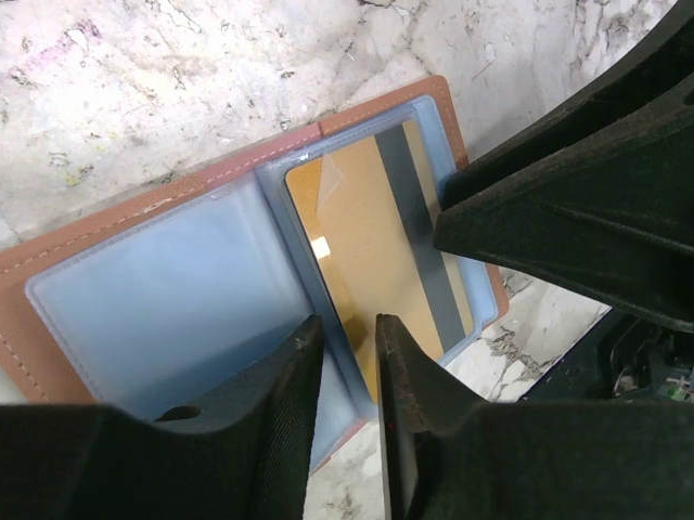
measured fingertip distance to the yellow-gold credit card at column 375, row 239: 0.031 meters.
